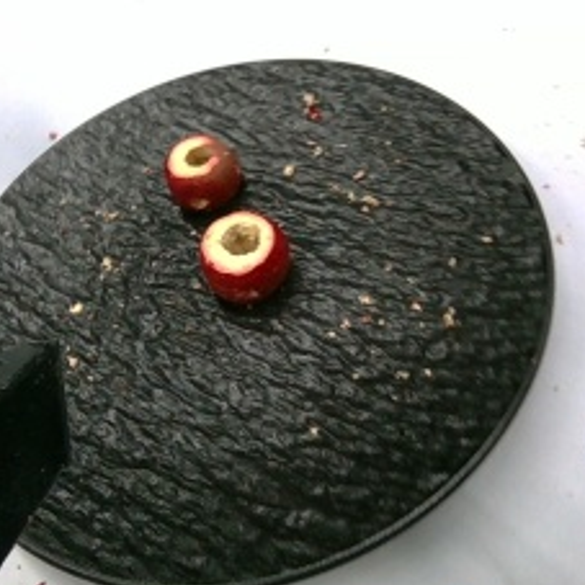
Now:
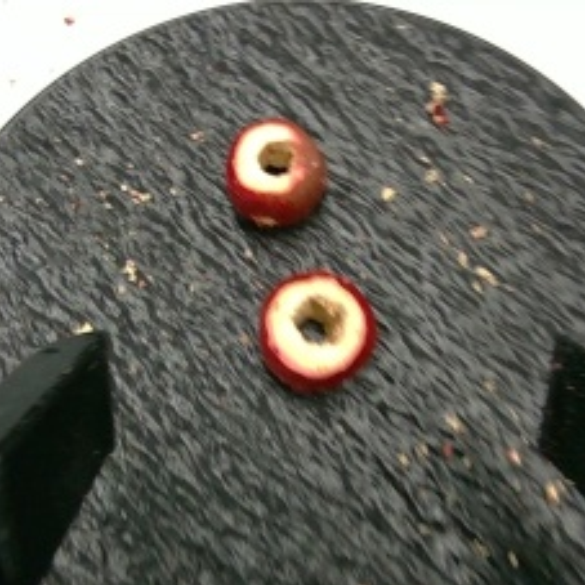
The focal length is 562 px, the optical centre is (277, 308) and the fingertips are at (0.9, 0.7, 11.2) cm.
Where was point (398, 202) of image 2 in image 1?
[297, 174]
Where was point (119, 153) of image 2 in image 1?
[91, 192]
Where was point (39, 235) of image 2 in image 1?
[37, 255]
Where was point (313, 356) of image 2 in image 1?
[238, 260]
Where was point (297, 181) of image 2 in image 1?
[214, 164]
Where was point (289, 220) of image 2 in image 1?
[218, 199]
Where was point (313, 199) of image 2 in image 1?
[230, 178]
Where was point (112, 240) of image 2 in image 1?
[91, 248]
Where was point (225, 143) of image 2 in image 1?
[163, 162]
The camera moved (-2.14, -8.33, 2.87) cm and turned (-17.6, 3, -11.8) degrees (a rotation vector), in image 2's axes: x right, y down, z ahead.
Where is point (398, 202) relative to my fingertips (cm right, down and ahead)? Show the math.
Match in image 1: (297, 174)
Lens distortion: small
Without the rotation = (297, 174) rotated by (17.6, -3, 11.8) degrees = (318, -23)
Shift in y = -23 - 202 = -225 px
Pixels from centre = -23 - 308 = -331 px
Depth = (focal length * move down - pixels from centre * move ahead) / shift = (562 * (-8.33) - (-331) * 2.87) / (-225) = (-4681.46 - (-949.97)) / (-225) = -3731.49 / (-225) = 16.6 cm
Right of the camera = (x - centre x) * depth / focal length = (398 - 277) * 16.6 / 562 = 3.6 cm
Down from the camera = (y - centre y) * depth / focal length = (202 - 308) * 16.6 / 562 = -3.1 cm
Offset = (right, down, depth) - fingertips = (3.6, -3.1, 16.6) - (0.9, 0.7, 11.2) = (2.7, -3.8, 5.4) cm
Is that point where the fingertips would close? no
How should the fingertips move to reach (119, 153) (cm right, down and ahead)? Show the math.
Match in image 1: (91, 192)
Lens distortion: small
Without the rotation = (91, 192) rotated by (17.6, -3, 11.8) degrees = (82, -57)
Shift in y = -57 - 153 = -210 px
Pixels from centre = -57 - 308 = -365 px
Depth = (focal length * move down - pixels from centre * move ahead) / shift = (562 * (-8.33) - (-365) * 2.87) / (-210) = (-4681.46 - (-1047.55)) / (-210) = -3633.91 / (-210) = 17.3 cm
Right of the camera = (x - centre x) * depth / focal length = (119 - 277) * 17.3 / 562 = -4.9 cm
Down from the camera = (y - centre y) * depth / focal length = (153 - 308) * 17.3 / 562 = -4.8 cm
Offset = (right, down, depth) - fingertips = (-4.9, -4.8, 17.3) - (0.9, 0.7, 11.2) = (-5.8, -5.5, 6.1) cm
Is that point where the fingertips would close? no
